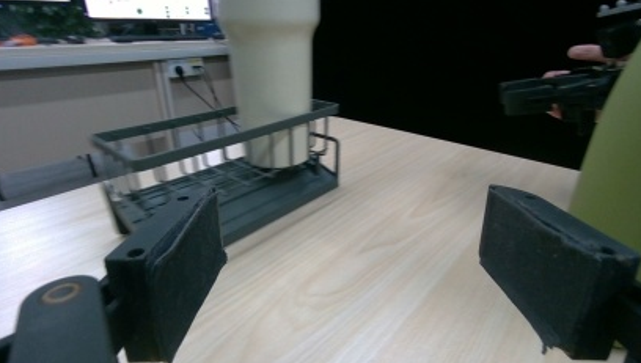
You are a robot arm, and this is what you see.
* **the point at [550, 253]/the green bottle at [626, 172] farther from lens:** the green bottle at [626, 172]
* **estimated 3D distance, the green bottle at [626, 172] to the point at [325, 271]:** 208 mm
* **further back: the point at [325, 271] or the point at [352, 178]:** the point at [352, 178]
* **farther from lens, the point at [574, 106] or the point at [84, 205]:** the point at [84, 205]
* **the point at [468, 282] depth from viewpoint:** 274 mm
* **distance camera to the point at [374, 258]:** 303 mm
